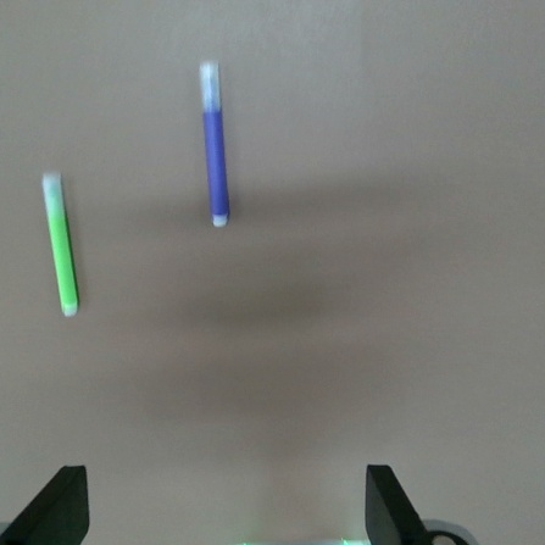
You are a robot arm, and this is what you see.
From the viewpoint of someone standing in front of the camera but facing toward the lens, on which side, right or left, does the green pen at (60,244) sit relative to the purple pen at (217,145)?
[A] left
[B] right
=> [B]
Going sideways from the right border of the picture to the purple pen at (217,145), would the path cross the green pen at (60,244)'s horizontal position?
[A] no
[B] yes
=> [A]
